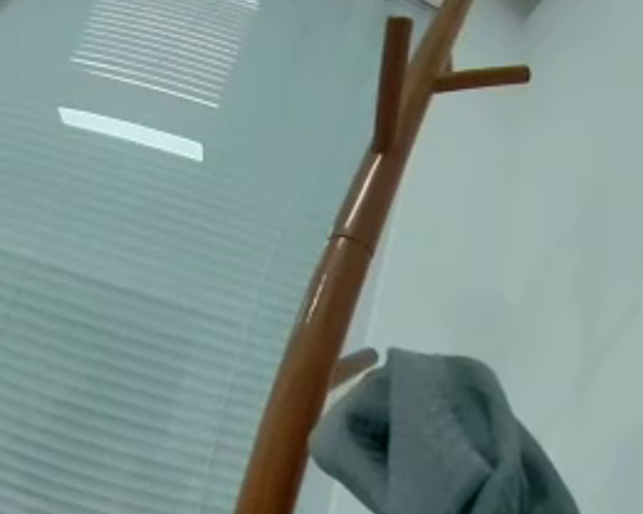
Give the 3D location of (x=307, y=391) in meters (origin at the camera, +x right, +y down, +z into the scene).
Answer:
(-0.009, 0.072, 0.195)

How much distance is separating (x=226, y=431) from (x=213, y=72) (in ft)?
2.144

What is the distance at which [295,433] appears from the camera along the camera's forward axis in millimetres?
182

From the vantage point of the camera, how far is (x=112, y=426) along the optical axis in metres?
0.472

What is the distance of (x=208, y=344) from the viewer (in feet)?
1.785

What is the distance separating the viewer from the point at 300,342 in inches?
8.17

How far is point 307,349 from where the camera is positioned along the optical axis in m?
0.205

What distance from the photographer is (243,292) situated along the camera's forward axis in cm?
58.6

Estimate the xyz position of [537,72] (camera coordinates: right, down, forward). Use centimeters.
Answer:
(54.7, -53.8, 90.7)

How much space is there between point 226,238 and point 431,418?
555 mm

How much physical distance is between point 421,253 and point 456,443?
0.578 meters

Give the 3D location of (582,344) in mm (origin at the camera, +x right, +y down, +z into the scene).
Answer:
(366, 109, 433)

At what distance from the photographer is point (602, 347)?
39.6cm

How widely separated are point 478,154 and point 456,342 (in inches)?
17.59

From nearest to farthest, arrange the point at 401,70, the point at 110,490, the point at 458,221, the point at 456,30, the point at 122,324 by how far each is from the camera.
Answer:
the point at 401,70, the point at 456,30, the point at 110,490, the point at 122,324, the point at 458,221

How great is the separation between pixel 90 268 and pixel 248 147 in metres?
0.324

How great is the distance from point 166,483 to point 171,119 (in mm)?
589

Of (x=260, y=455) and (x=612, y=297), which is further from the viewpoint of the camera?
(x=612, y=297)

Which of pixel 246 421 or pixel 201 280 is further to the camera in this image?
pixel 201 280

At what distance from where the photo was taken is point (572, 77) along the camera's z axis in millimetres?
736

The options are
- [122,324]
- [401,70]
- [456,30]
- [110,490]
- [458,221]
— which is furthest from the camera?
[458,221]

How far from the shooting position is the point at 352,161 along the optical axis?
0.724m

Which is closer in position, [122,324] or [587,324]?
[587,324]
